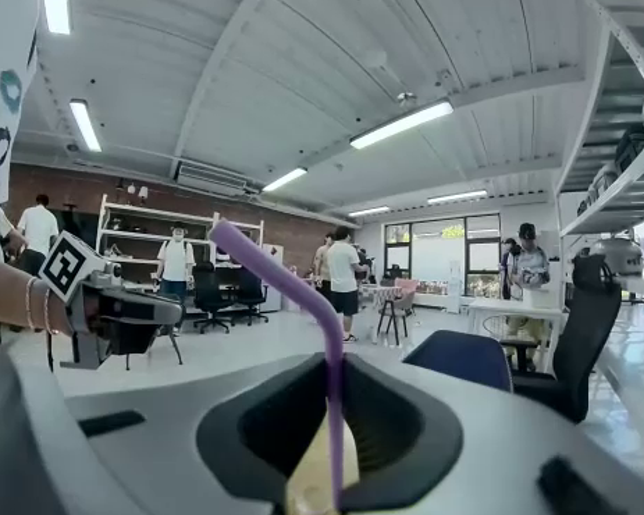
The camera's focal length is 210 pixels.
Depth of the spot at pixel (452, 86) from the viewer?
157.0 cm.
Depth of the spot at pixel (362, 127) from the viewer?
255.2 cm.
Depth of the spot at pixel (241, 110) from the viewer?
225.5 cm.
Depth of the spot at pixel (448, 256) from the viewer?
486.2 cm.
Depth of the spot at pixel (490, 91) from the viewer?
135.6 cm.
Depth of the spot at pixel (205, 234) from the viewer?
430.1 cm.
